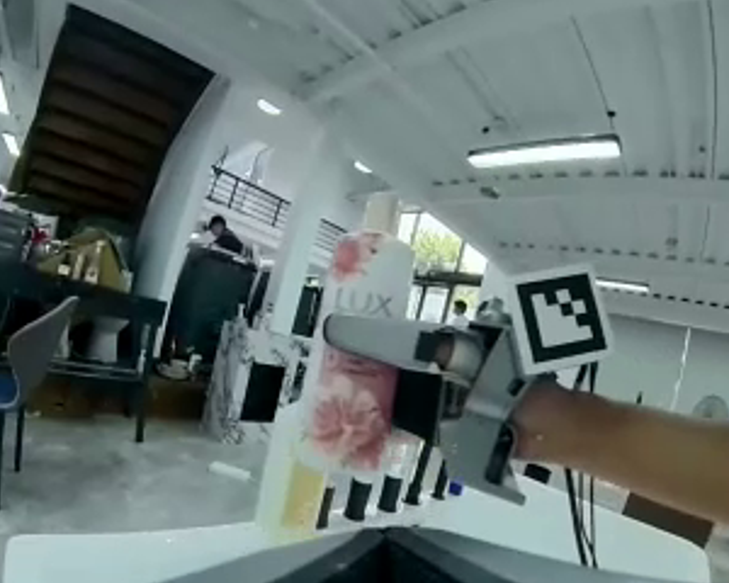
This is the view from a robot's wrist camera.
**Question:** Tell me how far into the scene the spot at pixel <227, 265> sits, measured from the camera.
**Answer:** roughly 290.3 centimeters

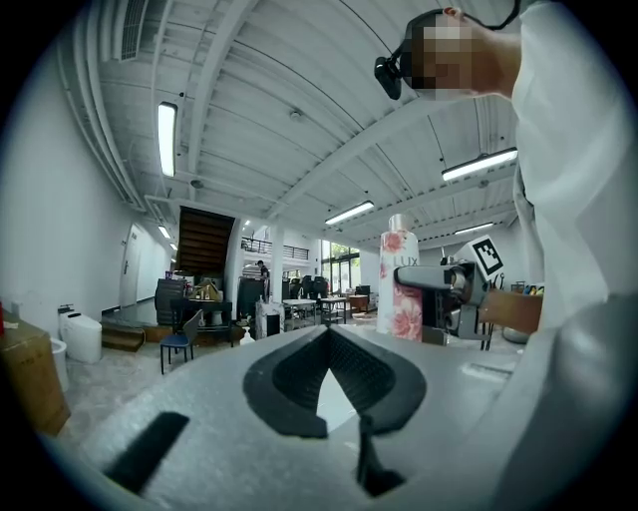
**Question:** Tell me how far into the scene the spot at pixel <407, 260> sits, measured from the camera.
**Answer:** roughly 20.5 centimeters

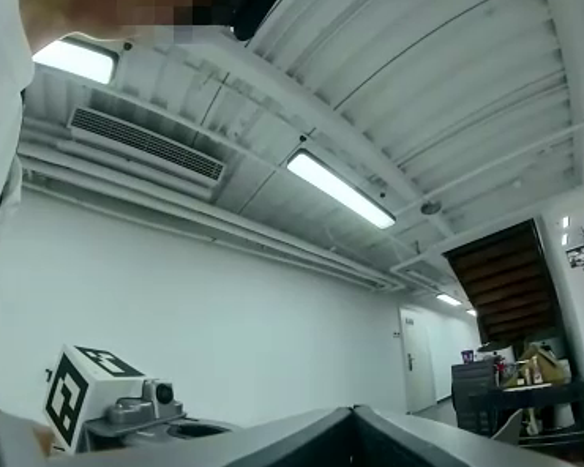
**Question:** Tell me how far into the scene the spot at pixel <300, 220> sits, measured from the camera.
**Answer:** roughly 289.4 centimeters

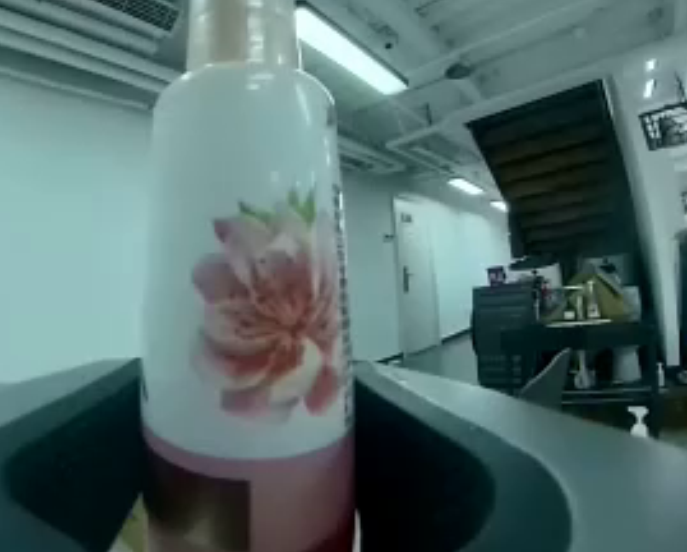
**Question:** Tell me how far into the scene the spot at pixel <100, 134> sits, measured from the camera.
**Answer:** roughly 206.5 centimeters

